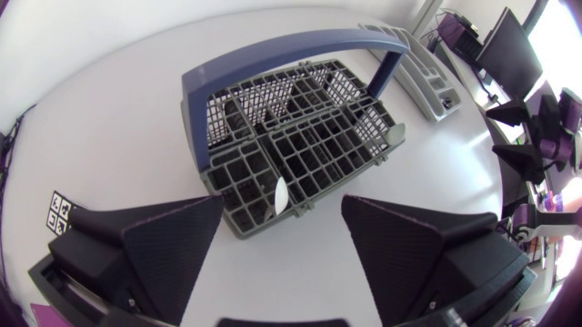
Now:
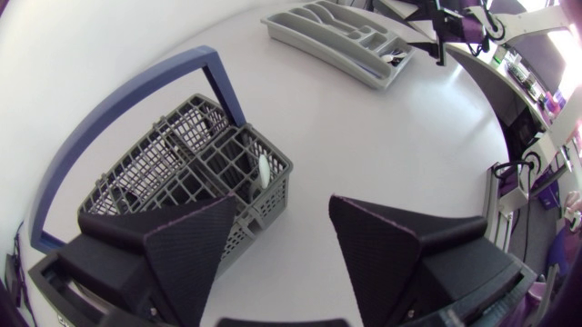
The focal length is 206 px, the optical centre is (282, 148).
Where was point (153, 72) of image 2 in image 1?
[386, 38]
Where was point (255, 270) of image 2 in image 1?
[322, 218]
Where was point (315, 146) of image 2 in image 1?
hidden
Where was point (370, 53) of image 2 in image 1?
[433, 91]
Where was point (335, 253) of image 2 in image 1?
hidden
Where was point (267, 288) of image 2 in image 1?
[327, 237]
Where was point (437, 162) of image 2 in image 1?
[455, 191]
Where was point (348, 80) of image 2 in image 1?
[412, 104]
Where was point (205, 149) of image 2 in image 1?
[352, 102]
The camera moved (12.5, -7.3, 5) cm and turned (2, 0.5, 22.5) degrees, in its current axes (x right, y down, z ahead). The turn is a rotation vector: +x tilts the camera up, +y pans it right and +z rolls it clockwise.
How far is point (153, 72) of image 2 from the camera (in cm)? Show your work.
Same point in image 1: (386, 38)
Lens distortion: too large to triangulate
Depth by eye ~ 10.1 cm
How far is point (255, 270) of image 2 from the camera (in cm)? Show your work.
Same point in image 1: (322, 218)
Lens distortion: too large to triangulate
Depth by eye ~ 22.7 cm
